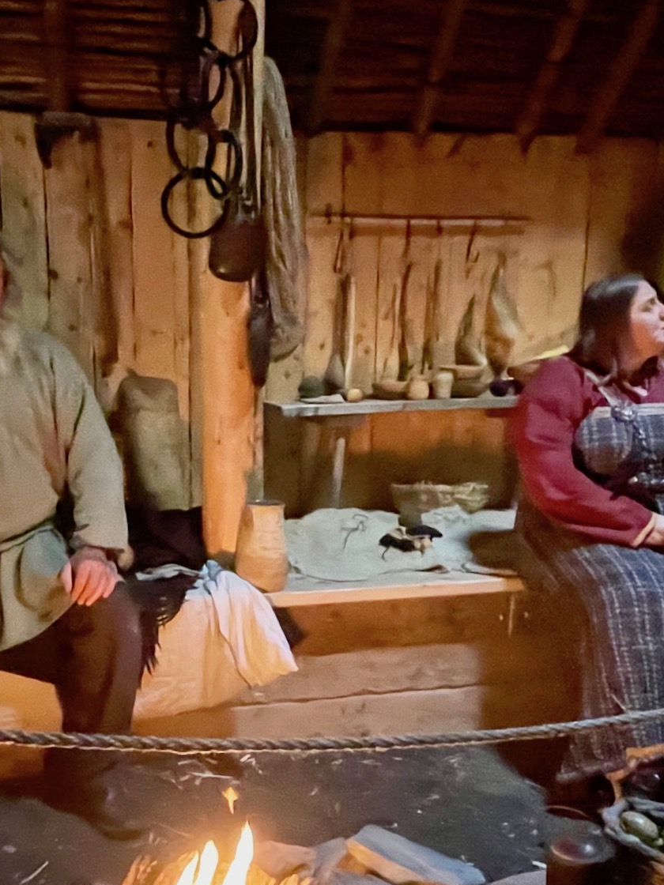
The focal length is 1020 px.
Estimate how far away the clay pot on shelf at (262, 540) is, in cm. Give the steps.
Opposite edges: (264, 500), (264, 592)
Actual size ≈ 27.8 cm
Apparent size = 592 − 500 = 92 px
Distance from the camera = focal length × actual size / apparent size = 1020 × 27.8 / 92 = 308.2 cm
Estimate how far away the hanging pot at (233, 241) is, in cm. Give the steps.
Opposite edges: (241, 201), (241, 282)
Actual size ≈ 22.8 cm
Apparent size = 282 − 201 = 81 px
Distance from the camera = focal length × actual size / apparent size = 1020 × 22.8 / 81 = 287.1 cm
